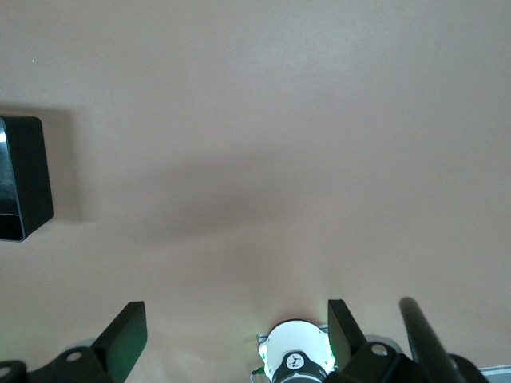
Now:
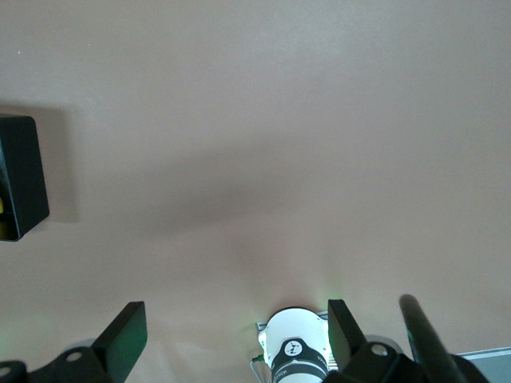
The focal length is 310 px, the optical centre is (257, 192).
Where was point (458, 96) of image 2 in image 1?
[462, 113]
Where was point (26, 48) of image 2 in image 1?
[40, 56]
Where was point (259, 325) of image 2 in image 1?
[260, 337]
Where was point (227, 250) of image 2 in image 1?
[230, 260]
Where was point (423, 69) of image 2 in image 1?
[428, 87]
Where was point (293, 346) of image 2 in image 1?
[295, 359]
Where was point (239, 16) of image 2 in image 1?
[250, 31]
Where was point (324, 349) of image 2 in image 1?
[326, 362]
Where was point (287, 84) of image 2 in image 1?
[295, 98]
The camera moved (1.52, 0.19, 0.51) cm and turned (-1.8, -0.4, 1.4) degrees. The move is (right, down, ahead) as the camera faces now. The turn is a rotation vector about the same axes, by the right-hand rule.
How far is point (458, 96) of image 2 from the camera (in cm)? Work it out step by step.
Same point in image 1: (462, 113)
Lens distortion: small
Corrected for the turn = (462, 113) rotated by (1.8, 0.4, -1.4) degrees = (465, 97)
Parallax in x = 465 - 458 = 7 px, too small to triangulate
Depth ≈ 56.8 cm
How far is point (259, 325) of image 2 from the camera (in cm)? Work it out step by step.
Same point in image 1: (260, 337)
Lens distortion: small
Corrected for the turn = (260, 337) rotated by (1.8, 0.4, -1.4) degrees = (265, 325)
Parallax in x = 265 - 259 = 6 px, too small to triangulate
Depth ≈ 77.0 cm
